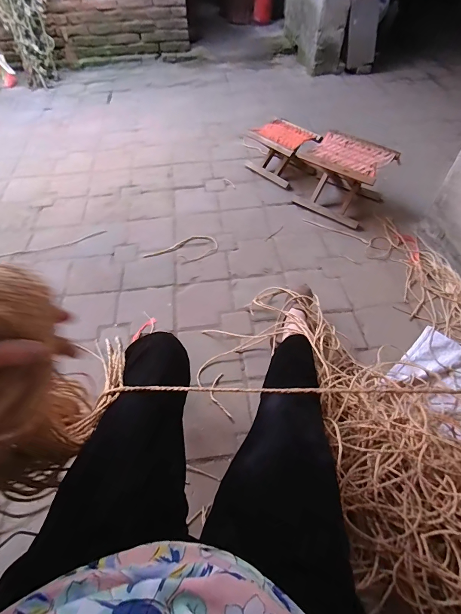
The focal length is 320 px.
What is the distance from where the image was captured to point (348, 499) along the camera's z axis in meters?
0.671

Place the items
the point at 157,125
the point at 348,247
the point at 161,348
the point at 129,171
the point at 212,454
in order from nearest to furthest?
the point at 161,348, the point at 212,454, the point at 348,247, the point at 129,171, the point at 157,125

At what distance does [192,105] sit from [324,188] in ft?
4.300

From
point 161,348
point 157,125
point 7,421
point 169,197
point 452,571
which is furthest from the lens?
point 157,125

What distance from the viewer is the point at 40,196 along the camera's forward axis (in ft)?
5.196

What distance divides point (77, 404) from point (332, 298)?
2.943 ft

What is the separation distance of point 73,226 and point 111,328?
620mm

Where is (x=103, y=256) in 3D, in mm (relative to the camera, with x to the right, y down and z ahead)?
(-517, -206, 1321)

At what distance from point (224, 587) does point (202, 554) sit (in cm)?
4.8

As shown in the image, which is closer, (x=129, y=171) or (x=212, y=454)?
(x=212, y=454)

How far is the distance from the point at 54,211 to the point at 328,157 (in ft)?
4.097

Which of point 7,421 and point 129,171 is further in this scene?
point 129,171

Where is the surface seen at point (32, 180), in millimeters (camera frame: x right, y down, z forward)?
(-1029, -656, 1682)

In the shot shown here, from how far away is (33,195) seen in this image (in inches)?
62.52

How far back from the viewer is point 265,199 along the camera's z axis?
1.520 meters

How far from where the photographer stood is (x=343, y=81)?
233.3 cm

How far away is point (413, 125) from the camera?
2061 millimetres

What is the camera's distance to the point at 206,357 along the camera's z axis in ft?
3.408

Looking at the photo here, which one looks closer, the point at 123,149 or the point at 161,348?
the point at 161,348

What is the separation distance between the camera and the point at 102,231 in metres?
1.409

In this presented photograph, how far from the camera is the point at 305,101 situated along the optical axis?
219.6cm

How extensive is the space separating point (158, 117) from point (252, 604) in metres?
2.386

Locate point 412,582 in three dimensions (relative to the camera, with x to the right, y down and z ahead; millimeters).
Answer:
(331, 500, 586)
